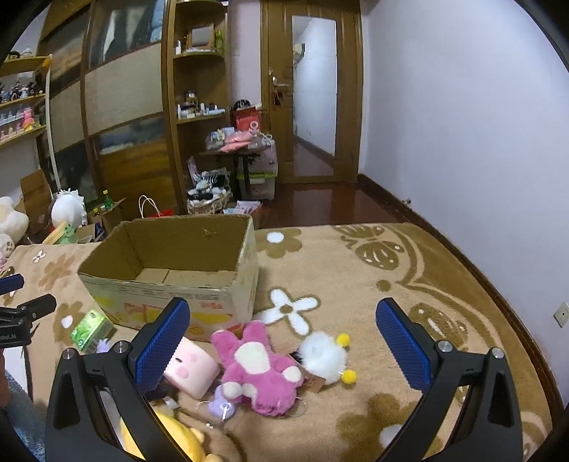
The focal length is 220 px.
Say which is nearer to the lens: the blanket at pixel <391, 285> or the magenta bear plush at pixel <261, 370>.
magenta bear plush
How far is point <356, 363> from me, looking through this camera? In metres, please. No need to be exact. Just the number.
0.22
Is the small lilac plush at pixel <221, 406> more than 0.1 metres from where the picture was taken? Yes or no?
Yes.
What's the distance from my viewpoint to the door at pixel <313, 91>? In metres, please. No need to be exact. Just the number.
1.67
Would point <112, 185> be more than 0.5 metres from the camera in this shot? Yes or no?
Yes.
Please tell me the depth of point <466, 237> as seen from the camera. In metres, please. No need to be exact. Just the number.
0.90
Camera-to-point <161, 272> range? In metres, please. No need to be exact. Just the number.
0.36
